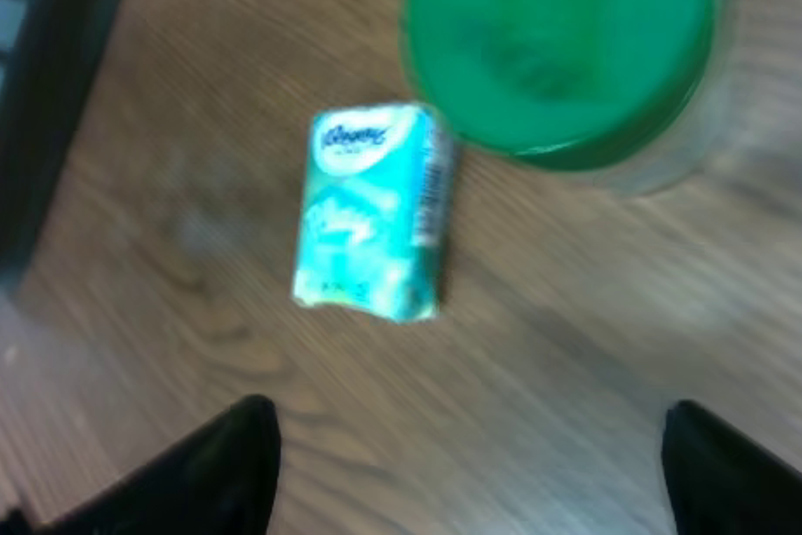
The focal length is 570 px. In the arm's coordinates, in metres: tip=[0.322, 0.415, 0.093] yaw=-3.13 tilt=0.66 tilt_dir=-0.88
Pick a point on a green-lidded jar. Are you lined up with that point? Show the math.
Green-lidded jar: pixel (564, 40)
Going straight down, the gripper lands at: (612, 346)
Error right in the image ≈ 0.011 m (as if seen from straight overhead; perspective puts the point's pixel left of the landing spot)
Error up in the image ≈ 0.070 m
Image right, in the arm's axes = (cos(yaw), sin(yaw)) = (cos(-3.13), sin(-3.13)) = (-1.000, -0.012)
Image up, in the arm's axes = (-sin(yaw), cos(yaw)) = (0.012, -1.000)
Move = error right × image right + error up × image up = 0.011 × (-1.000, -0.012) + 0.070 × (0.012, -1.000) = (-0.010, -0.070) m
Goal = tip + move = (0.322, 0.415) + (-0.010, -0.070) = (0.312, 0.345) m
Distance to move = √((-0.010)² + (-0.070)²) = 0.071 m
Lined up (within 0.02 m)? 0.071 ≥ 0.02, so no
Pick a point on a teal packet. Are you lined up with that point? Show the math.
Teal packet: pixel (382, 148)
Going straight down, the gripper lands at: (612, 346)
Error right in the image ≈ -0.071 m
Error up in the image ≈ 0.066 m
Image right, in the arm's axes = (cos(yaw), sin(yaw)) = (cos(-3.13), sin(-3.13)) = (-1.000, -0.012)
Image up, in the arm's axes = (-sin(yaw), cos(yaw)) = (0.012, -1.000)
Move = error right × image right + error up × image up = -0.071 × (-1.000, -0.012) + 0.066 × (0.012, -1.000) = (0.072, -0.065) m
Goal = tip + move = (0.322, 0.415) + (0.072, -0.065) = (0.394, 0.350) m
Distance to move = √(0.072² + (-0.065)²) = 0.097 m
Lined up (within 0.02 m)? 0.097 ≥ 0.02, so no
